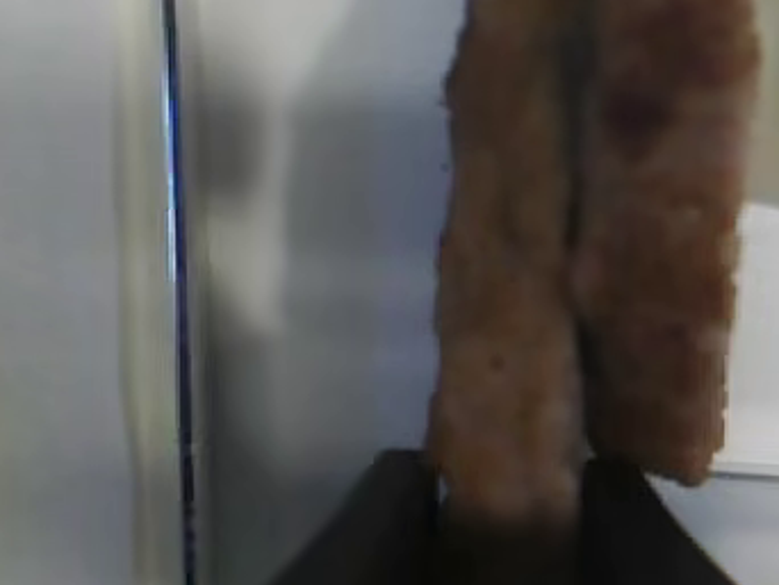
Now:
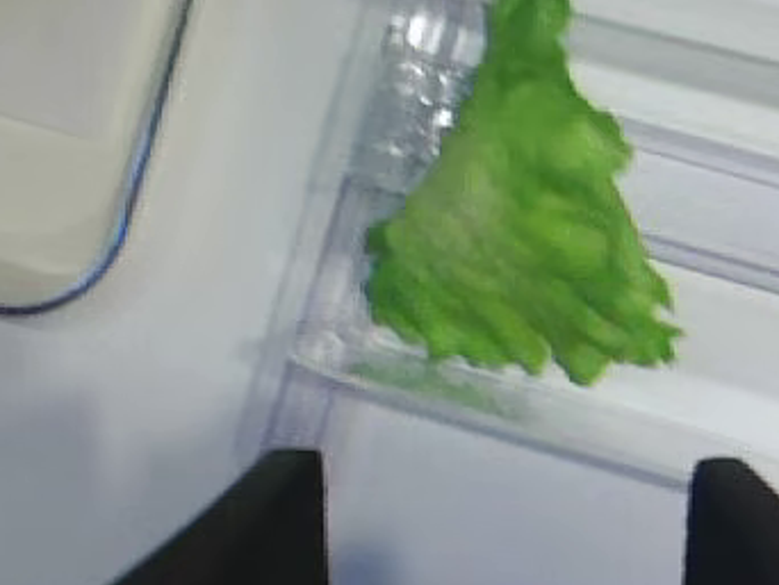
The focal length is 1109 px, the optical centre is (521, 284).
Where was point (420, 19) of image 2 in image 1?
hidden
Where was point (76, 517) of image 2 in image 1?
out of view
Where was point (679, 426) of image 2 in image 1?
out of view
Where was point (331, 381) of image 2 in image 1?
out of view
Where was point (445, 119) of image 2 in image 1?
out of view
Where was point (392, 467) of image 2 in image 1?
out of view
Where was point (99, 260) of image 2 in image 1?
out of view
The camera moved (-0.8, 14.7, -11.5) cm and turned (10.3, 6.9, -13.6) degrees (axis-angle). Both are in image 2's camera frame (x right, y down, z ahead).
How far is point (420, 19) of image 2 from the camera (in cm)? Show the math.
Same point in image 1: hidden, so can't triangulate
Depth by eye ~ 30.3 cm
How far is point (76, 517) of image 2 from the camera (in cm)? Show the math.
Same point in image 1: out of view, so can't triangulate
Depth by eye ~ 30.8 cm
